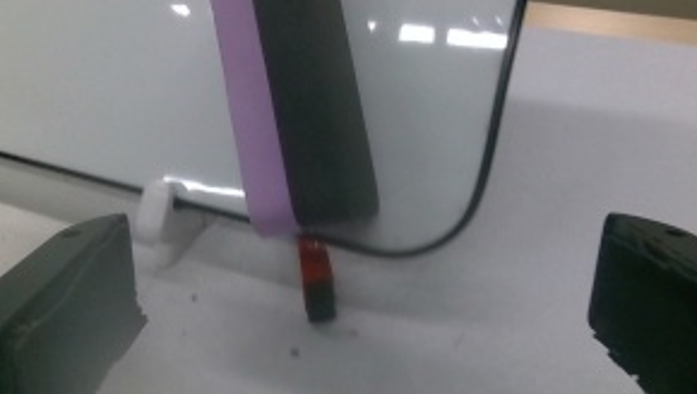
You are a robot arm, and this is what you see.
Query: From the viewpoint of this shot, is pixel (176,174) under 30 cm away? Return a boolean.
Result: True
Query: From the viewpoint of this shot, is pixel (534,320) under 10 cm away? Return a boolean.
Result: False
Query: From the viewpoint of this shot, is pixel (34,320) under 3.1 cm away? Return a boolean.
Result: False
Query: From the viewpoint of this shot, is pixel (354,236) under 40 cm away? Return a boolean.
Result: True
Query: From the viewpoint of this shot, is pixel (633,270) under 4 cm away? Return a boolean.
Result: False
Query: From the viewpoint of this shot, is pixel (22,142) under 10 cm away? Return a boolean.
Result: False
